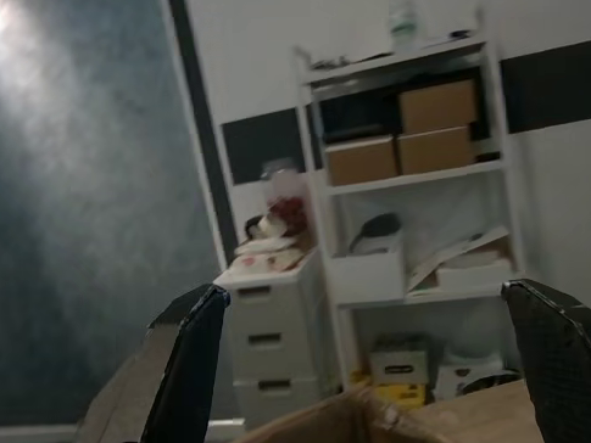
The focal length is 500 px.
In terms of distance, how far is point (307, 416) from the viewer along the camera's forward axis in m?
0.324

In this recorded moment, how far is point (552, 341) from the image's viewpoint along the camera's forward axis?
87mm

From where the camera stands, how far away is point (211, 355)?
96 mm

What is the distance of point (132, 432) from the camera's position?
0.067m

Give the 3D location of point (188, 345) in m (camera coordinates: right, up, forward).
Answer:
(-0.018, -0.021, 0.083)

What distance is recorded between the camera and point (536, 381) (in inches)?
3.74

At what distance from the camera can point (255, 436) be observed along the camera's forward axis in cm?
31.3

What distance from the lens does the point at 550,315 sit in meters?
0.089

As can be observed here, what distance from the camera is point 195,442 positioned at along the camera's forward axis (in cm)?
8.6

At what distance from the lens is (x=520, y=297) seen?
0.332 ft
